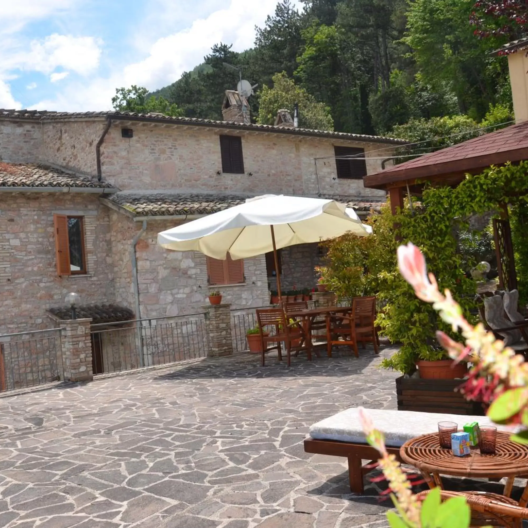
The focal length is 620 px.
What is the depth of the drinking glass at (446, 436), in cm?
340.8
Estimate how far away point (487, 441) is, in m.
3.305
